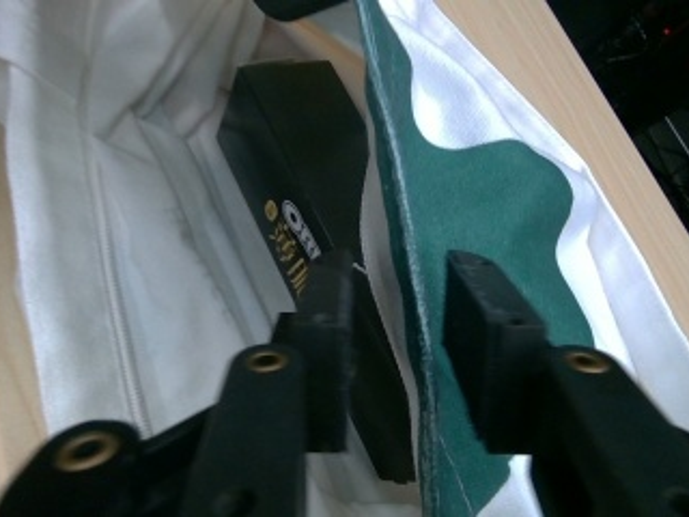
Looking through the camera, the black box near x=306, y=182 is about 19.0 cm away.
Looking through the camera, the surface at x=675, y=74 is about 158.3 cm away.
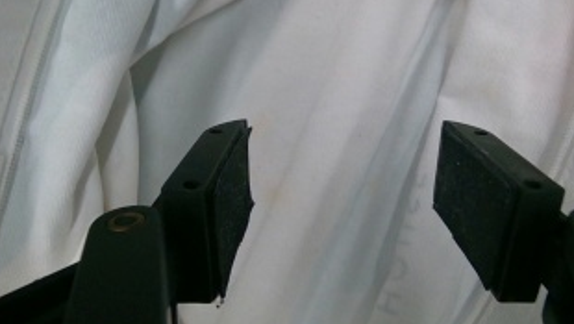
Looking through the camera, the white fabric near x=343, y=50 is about 18.1 cm away.
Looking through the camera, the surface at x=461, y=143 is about 9.3 cm away.
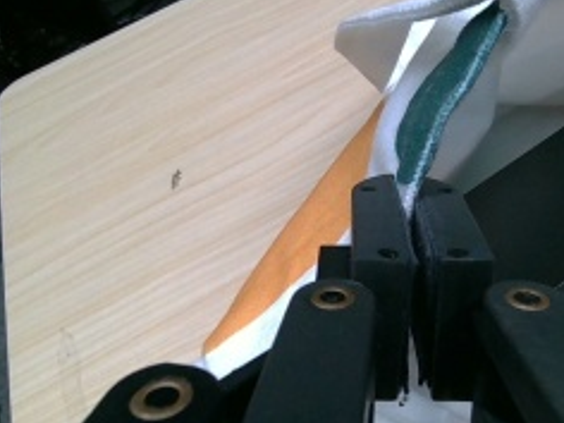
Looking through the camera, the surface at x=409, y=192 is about 10.6 cm away.
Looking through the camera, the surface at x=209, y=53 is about 40.7 cm away.
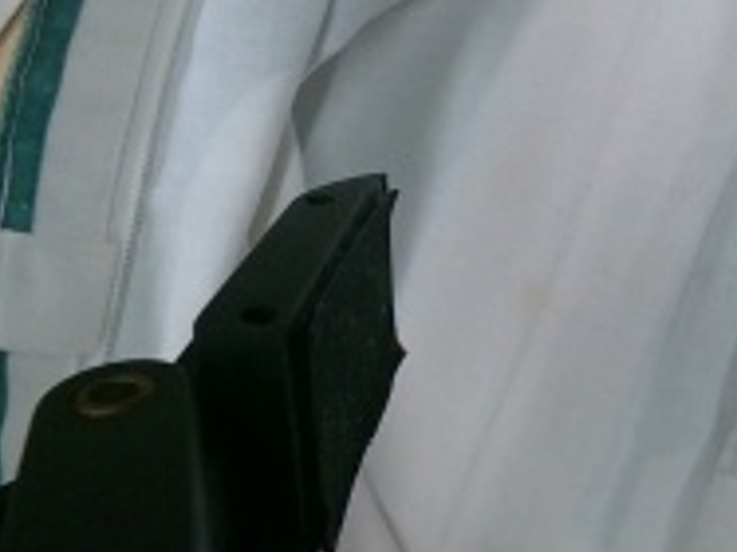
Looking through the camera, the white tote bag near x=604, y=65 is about 21.8 cm away.
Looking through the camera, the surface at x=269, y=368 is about 8.0 cm away.
